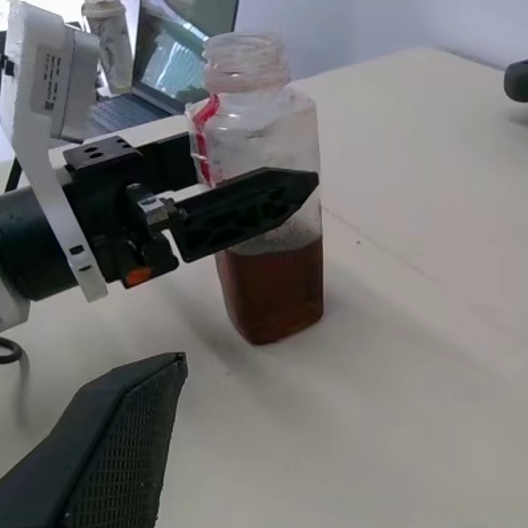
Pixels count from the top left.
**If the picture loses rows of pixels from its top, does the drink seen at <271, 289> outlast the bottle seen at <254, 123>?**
Yes

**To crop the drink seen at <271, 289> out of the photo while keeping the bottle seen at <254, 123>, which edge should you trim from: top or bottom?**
Bottom

